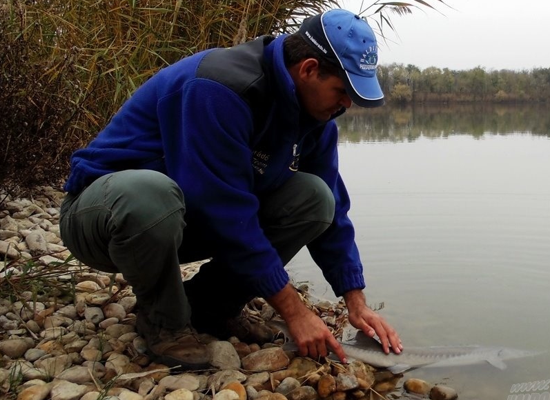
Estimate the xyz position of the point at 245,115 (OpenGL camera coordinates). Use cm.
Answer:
(-10, 28, -202)

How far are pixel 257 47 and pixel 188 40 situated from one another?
239 centimetres

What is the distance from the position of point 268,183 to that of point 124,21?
8.62 feet

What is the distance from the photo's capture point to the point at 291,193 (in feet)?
7.87

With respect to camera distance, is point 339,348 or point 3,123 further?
point 3,123

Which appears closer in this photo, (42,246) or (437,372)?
(437,372)

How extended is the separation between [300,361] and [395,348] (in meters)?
0.39

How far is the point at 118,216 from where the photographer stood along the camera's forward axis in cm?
195

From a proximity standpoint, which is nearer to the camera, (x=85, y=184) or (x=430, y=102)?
(x=85, y=184)

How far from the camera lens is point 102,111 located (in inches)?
177

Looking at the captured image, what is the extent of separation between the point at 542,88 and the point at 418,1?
45.8 meters

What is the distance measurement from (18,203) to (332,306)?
7.53 ft

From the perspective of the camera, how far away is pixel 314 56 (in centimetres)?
205

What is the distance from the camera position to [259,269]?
6.78ft

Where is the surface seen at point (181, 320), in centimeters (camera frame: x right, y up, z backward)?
(-33, -42, -219)

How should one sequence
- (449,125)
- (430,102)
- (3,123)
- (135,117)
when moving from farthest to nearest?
(430,102)
(449,125)
(3,123)
(135,117)

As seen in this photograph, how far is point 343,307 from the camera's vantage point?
3344 millimetres

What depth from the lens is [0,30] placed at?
304 centimetres

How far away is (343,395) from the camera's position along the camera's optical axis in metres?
2.21

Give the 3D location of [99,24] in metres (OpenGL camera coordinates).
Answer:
(-1.24, 1.25, -4.39)

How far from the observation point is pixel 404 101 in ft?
125

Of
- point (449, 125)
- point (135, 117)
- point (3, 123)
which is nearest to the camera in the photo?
point (135, 117)

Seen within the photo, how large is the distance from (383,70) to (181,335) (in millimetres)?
31729
